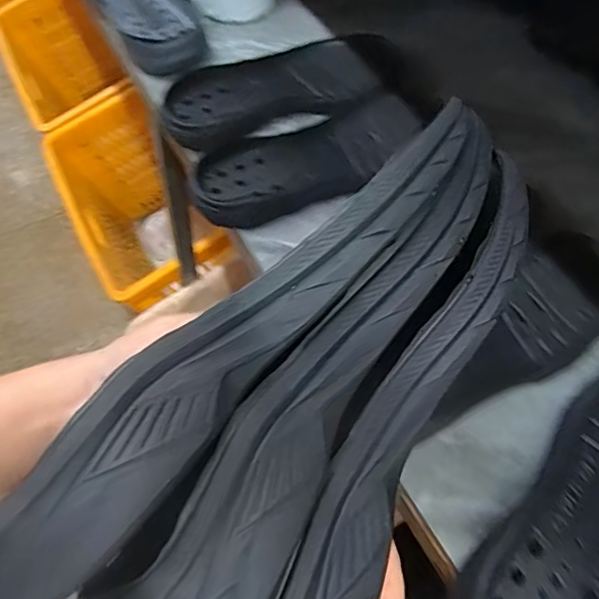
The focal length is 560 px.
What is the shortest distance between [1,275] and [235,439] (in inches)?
62.47

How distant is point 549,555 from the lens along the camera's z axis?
0.40 metres

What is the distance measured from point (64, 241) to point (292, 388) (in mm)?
1560

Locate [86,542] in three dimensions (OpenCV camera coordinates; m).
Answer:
(-0.071, 0.080, 0.191)

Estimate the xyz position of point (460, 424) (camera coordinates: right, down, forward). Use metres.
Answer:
(0.127, 0.098, 0.453)

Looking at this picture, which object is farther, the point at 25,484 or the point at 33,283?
the point at 33,283

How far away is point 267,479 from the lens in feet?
0.73

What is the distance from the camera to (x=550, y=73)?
677 mm

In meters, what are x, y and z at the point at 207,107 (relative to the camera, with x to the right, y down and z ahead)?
(-0.100, -0.208, 0.593)

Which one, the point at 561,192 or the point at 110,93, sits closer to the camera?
the point at 561,192

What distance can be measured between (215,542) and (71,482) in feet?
0.19

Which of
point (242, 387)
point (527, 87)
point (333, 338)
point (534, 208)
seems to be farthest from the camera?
point (527, 87)

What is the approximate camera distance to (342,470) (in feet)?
0.81

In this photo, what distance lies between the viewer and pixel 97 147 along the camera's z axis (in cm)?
129.8

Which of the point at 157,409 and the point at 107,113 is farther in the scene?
the point at 107,113

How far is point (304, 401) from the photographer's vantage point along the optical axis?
0.790 feet

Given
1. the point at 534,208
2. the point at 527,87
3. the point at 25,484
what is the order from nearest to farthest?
the point at 25,484
the point at 534,208
the point at 527,87

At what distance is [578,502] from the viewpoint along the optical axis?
420 millimetres

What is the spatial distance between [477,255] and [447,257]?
0.02 metres

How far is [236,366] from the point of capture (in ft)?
0.74

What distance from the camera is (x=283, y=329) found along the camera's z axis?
237 millimetres

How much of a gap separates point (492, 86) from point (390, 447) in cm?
54.4

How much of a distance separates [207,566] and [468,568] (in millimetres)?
258
